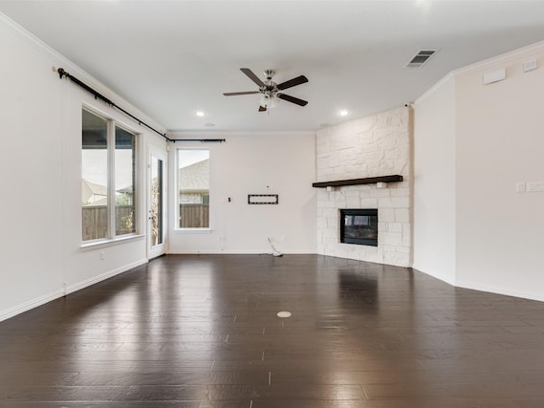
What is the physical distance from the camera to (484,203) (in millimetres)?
3355

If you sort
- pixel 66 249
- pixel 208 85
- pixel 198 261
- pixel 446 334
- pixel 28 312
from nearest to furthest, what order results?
pixel 446 334
pixel 28 312
pixel 66 249
pixel 208 85
pixel 198 261

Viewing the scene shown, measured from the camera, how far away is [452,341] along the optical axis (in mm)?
2065

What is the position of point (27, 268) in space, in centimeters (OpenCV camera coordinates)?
(-248, 65, 277)

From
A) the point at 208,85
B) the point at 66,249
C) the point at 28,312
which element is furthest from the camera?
the point at 208,85

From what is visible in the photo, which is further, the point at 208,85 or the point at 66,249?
the point at 208,85

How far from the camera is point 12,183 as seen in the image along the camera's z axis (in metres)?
2.62

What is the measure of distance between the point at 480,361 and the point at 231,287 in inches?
104

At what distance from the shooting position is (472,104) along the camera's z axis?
3.45 meters

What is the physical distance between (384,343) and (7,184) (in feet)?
11.9

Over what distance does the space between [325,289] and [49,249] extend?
3237 millimetres

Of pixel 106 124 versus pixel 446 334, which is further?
pixel 106 124

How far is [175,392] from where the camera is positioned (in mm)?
1542

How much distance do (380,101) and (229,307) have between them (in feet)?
13.1

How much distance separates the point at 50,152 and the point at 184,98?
6.63 ft

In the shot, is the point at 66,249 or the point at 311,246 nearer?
the point at 66,249

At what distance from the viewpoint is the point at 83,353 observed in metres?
1.96

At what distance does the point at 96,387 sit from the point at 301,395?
47.4 inches

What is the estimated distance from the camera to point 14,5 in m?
2.39

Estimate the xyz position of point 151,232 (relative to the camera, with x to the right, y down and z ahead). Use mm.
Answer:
(-2438, 582, 5481)

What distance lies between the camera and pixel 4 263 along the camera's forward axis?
2.54 m

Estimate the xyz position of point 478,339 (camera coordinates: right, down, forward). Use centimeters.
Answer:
(164, 108, 209)

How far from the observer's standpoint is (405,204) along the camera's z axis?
4679mm
